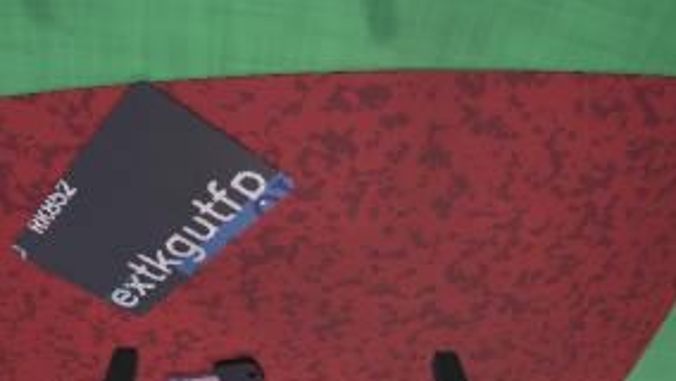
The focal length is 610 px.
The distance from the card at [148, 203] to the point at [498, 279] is 4.7 inches.
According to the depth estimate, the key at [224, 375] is 9.1 inches from the camera.
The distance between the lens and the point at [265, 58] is 5.8 inches.
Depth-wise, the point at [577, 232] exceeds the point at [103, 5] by 2.4 inches.
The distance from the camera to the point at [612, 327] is 9.2 inches.
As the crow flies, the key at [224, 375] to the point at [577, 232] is 5.7 inches.
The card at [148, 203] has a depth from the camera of 6.8 inches.
